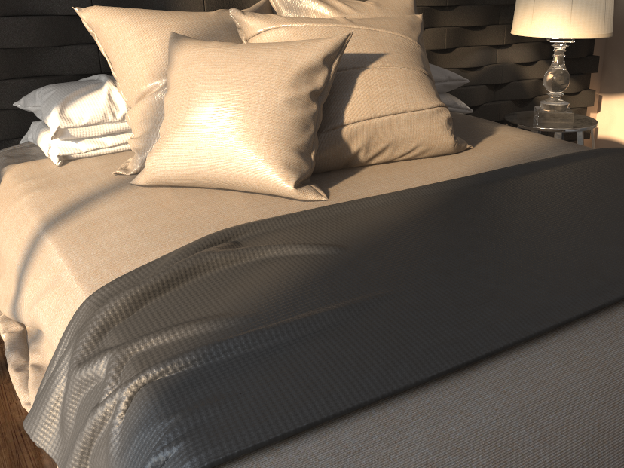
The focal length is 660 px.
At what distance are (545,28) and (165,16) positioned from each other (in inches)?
67.0

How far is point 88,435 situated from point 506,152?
57.0 inches

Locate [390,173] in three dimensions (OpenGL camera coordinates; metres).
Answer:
(0.22, 0.17, -1.81)

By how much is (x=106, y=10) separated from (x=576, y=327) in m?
1.59

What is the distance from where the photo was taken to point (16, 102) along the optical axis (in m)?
2.30

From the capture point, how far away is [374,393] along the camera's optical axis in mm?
896

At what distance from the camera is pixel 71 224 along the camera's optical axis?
63.8 inches

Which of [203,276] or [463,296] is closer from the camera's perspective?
[463,296]

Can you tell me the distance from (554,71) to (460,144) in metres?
1.36

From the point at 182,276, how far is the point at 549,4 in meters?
2.29

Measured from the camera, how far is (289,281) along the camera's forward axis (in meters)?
1.17

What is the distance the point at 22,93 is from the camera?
2.33m

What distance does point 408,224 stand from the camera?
139 cm

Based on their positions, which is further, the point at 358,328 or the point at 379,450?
the point at 358,328

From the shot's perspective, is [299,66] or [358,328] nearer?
[358,328]

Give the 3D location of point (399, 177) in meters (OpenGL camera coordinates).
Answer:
(0.24, 0.15, -1.78)

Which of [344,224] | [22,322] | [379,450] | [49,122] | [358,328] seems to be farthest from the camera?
[49,122]

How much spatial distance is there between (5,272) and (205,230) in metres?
0.66

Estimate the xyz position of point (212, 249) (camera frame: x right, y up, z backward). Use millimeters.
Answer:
(-183, -28, -1258)

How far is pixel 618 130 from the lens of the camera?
390 cm

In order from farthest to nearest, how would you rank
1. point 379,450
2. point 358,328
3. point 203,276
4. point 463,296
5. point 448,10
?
point 448,10 > point 203,276 > point 463,296 > point 358,328 > point 379,450

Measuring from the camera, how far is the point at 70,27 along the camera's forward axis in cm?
236

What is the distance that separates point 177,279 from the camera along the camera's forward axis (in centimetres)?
120
